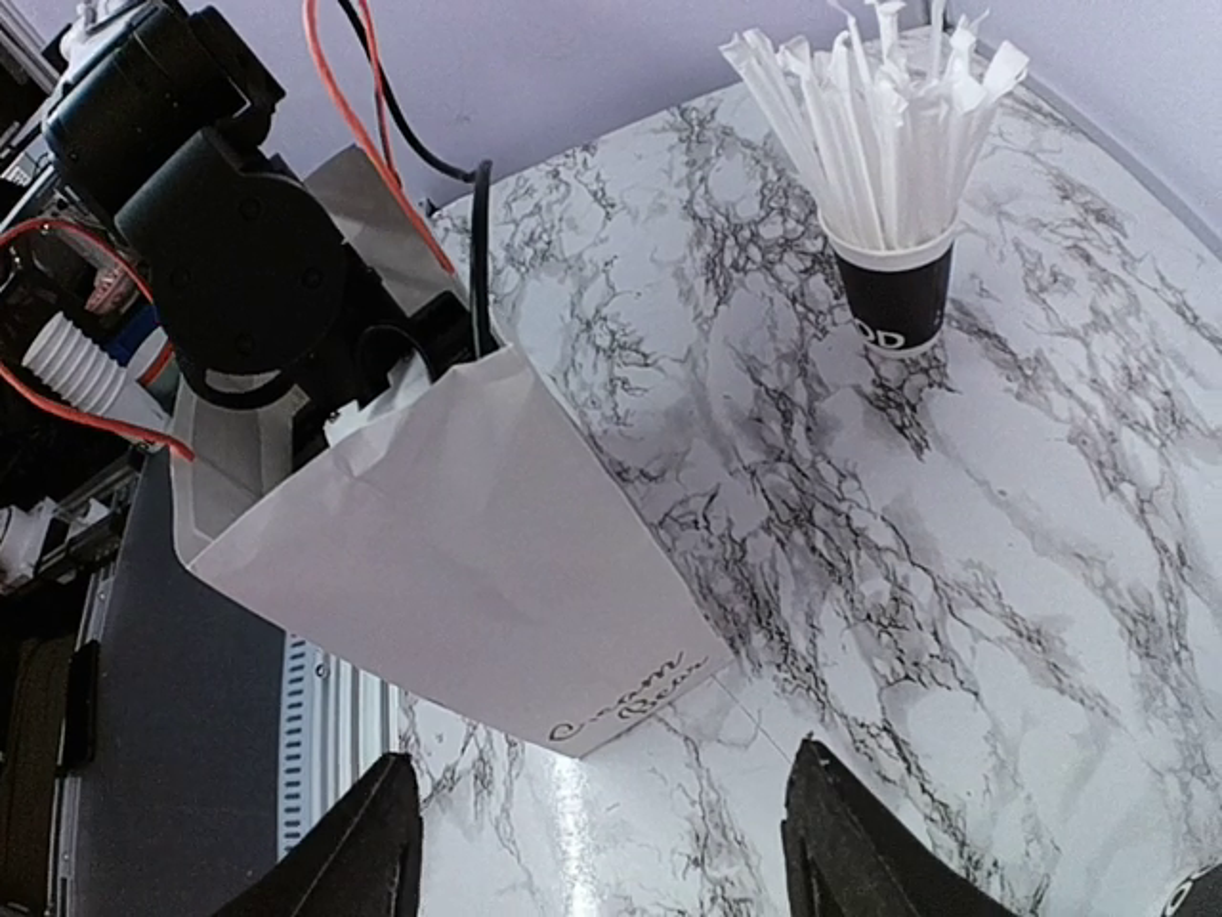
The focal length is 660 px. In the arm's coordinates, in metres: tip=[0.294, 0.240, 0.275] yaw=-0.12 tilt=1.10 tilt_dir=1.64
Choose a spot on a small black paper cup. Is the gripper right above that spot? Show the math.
Small black paper cup: at (898, 291)
Going straight down, the gripper lands at: (781, 829)
Error right in the picture: about 0.123 m
Error up in the picture: about 0.272 m
Picture right, in the arm's axes = (cos(yaw), sin(yaw)) = (cos(-0.12), sin(-0.12)) = (0.993, -0.120)
Picture up, in the arm's axes = (-sin(yaw), cos(yaw)) = (0.120, 0.993)
Move = error right * picture right + error up * picture up = 0.123 * (0.993, -0.120) + 0.272 * (0.120, 0.993) = (0.155, 0.255) m
Target = tip + move = (0.294, 0.240) + (0.155, 0.255) = (0.449, 0.495) m
Distance to move = sqrt(0.155^2 + 0.255^2) = 0.298 m
Lined up (within 0.02 m)? 0.298 >= 0.02, so no
